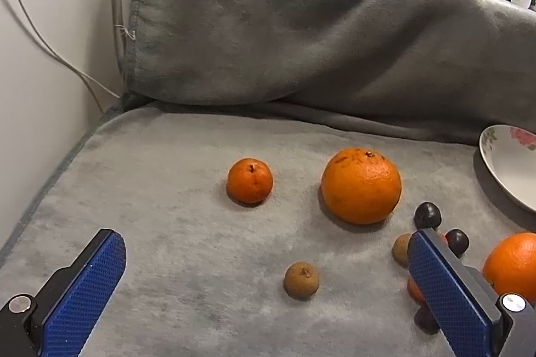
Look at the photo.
Input: The small brown fruit at pixel (302, 278): how wide?
Output: I'd estimate 2.5 centimeters.
Input: Compute the depth of the small brown fruit at pixel (302, 278) in camera coordinates.
Output: About 22.5 centimeters.
